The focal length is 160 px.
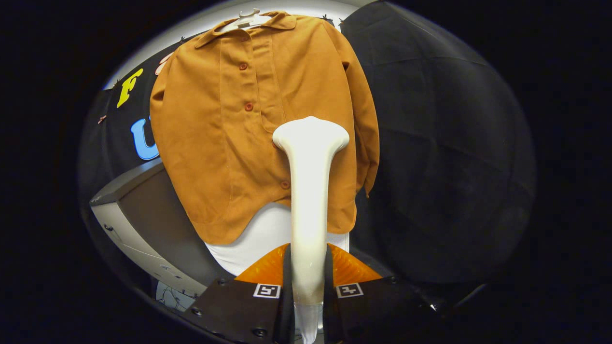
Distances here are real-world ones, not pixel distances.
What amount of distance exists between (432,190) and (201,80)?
0.803 meters

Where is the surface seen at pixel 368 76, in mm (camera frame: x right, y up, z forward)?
(326, 594, 651)

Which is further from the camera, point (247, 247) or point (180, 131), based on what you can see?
point (247, 247)

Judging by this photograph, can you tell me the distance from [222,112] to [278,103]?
10.1 centimetres

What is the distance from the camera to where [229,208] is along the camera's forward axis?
0.875 ft

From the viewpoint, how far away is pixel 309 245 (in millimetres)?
115

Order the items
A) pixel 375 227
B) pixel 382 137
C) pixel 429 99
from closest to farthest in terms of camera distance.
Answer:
pixel 429 99, pixel 382 137, pixel 375 227

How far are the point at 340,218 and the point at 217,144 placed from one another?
0.282 meters

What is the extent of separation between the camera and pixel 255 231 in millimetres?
291

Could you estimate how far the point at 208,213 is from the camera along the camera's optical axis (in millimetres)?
255

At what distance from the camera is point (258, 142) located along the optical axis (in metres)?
0.250

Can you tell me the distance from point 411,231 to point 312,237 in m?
0.719

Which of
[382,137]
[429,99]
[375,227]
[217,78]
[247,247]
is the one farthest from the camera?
[375,227]

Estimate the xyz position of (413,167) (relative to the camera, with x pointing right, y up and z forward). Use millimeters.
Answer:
(450, 28, 552)

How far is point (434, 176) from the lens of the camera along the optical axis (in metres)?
0.463

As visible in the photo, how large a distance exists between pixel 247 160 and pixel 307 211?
0.554ft

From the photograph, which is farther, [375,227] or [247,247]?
[375,227]

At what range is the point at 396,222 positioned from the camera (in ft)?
2.209

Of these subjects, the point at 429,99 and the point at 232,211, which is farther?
the point at 429,99

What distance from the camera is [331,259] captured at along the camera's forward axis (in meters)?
0.103

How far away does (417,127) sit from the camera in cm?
49.2

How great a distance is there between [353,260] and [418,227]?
678 mm

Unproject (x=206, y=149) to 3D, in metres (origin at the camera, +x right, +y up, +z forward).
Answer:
(-0.177, 0.048, 0.238)
